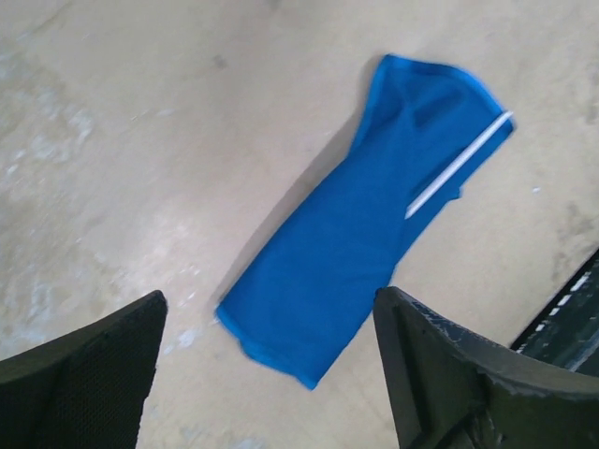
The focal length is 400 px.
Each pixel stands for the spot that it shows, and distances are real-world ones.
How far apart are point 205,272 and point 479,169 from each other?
0.807 feet

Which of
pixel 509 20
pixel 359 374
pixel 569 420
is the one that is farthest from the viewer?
pixel 359 374

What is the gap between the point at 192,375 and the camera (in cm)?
33.7

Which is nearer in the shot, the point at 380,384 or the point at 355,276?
the point at 355,276

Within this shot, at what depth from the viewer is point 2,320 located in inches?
11.76

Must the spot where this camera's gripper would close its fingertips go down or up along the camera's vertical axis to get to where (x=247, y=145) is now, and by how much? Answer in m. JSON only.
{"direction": "up", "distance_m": 0.086}

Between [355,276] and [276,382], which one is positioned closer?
[355,276]

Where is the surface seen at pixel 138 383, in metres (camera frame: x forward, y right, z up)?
(0.121, -0.049, -0.048)

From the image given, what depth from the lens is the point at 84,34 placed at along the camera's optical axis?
26.8 centimetres

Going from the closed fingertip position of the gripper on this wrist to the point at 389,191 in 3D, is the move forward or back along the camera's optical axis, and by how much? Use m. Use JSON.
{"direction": "forward", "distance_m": 0.141}

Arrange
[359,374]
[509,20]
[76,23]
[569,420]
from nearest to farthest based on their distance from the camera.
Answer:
[569,420]
[76,23]
[509,20]
[359,374]

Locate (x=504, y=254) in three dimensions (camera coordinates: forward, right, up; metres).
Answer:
(0.369, 0.189, -0.028)

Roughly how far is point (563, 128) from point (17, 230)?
0.45 meters

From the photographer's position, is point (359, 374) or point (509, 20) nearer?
point (509, 20)

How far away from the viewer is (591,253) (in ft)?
1.27

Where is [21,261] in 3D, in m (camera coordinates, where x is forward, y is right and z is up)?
(0.292, -0.205, -0.027)

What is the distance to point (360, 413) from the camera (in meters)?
0.38

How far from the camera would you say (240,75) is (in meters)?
0.29

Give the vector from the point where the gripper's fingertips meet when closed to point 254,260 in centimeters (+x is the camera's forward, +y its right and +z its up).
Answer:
(15.8, -2.6, -0.1)

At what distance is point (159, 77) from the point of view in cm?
28.2

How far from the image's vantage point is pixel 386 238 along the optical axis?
0.30 meters

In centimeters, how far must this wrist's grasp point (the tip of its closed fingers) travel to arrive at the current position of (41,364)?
8.1

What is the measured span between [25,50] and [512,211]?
0.40 meters

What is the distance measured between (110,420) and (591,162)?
0.42 metres

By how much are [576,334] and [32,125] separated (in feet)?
1.68

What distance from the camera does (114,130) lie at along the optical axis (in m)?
0.28

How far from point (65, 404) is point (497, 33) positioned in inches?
14.52
